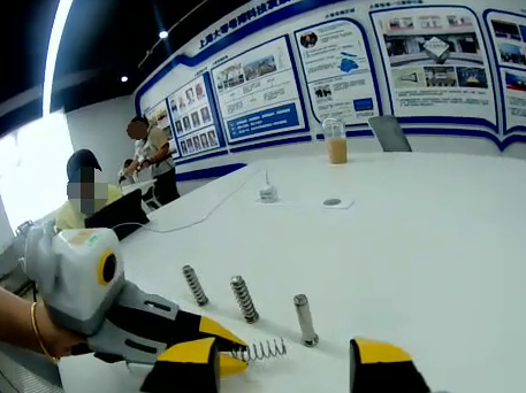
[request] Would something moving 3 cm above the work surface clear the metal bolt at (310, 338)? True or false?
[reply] False.
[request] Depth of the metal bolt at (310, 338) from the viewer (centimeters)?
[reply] 20.8
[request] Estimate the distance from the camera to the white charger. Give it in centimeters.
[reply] 59.3
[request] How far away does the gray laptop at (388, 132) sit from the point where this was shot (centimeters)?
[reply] 110.3
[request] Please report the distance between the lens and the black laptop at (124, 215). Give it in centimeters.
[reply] 64.9
